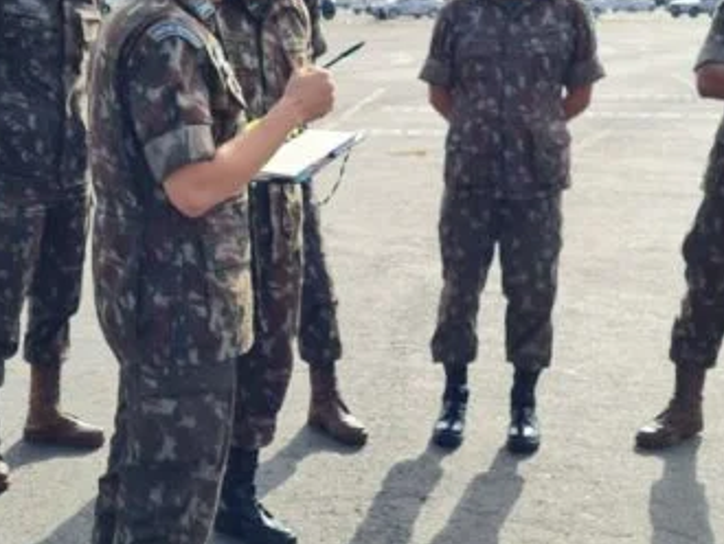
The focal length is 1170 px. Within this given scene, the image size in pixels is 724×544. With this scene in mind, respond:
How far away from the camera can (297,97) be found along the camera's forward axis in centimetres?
242

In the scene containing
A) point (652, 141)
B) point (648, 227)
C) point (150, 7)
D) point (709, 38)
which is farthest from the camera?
point (652, 141)

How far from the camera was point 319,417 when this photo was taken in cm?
454

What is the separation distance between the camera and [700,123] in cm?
1394

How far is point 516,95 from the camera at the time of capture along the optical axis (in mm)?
4463

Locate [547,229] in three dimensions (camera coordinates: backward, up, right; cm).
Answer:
(-450, 17, 70)

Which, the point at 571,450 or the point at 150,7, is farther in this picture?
the point at 571,450

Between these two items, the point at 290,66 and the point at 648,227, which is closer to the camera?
the point at 290,66

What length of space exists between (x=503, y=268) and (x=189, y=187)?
243cm

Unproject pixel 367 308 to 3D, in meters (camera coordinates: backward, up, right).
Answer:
(-6.09, -0.18, 0.02)

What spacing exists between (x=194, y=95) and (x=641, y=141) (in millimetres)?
10606

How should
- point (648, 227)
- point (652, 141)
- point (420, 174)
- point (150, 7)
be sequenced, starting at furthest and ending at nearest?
1. point (652, 141)
2. point (420, 174)
3. point (648, 227)
4. point (150, 7)

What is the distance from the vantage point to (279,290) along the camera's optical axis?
3.68m

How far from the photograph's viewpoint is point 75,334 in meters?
5.56

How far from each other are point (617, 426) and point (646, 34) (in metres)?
36.8

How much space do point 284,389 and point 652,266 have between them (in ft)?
12.7

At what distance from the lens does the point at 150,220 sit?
2542 millimetres

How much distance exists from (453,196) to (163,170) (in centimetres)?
235

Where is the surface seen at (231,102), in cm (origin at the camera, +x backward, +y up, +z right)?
(-256, 38, -29)

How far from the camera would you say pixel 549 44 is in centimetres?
452

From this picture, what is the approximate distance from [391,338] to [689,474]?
1.73m

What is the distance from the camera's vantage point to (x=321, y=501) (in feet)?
13.0
